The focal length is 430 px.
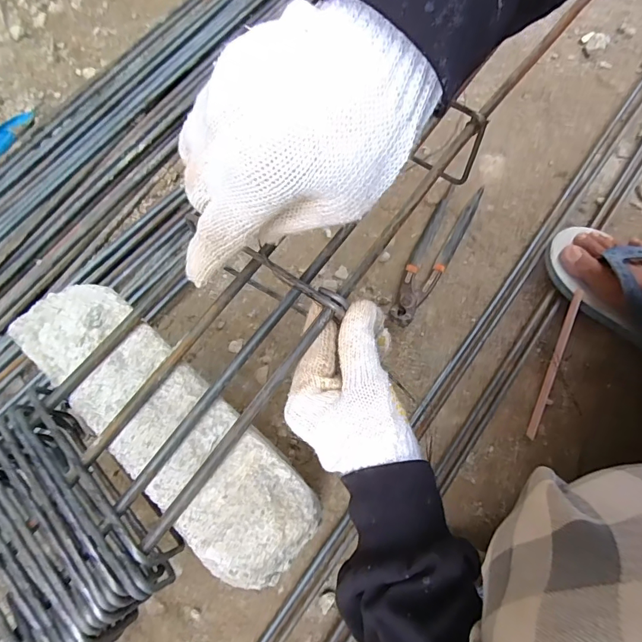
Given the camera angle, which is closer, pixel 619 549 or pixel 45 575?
pixel 619 549

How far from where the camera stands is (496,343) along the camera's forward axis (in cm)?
50.5

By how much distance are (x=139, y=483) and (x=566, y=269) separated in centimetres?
48.6

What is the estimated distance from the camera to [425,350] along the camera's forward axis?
1.653ft

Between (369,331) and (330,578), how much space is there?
0.290m

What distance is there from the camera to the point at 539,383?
486 millimetres

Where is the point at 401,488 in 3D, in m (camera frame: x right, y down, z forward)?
(0.048, 0.100, 0.249)

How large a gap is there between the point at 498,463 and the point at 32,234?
61.9cm

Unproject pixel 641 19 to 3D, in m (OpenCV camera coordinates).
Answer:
(0.491, -0.461, 0.667)

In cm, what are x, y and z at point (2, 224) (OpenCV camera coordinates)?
(-39.8, -11.9, 54.6)

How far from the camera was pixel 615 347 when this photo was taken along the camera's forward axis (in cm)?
48.8

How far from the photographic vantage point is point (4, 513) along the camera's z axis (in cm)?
25.7

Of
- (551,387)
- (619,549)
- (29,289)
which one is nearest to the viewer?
(619,549)

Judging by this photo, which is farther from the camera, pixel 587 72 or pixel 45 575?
pixel 587 72

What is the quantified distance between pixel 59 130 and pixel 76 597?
628mm

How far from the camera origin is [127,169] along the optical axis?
584mm

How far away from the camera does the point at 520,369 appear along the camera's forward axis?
1.601 feet

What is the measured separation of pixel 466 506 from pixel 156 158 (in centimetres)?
58.7

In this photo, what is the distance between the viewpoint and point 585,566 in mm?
117

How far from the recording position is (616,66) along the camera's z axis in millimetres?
647

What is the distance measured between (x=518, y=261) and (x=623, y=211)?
161 mm

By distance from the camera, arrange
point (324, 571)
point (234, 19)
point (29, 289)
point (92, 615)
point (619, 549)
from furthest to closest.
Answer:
point (234, 19)
point (29, 289)
point (324, 571)
point (92, 615)
point (619, 549)

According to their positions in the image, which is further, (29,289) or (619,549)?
(29,289)
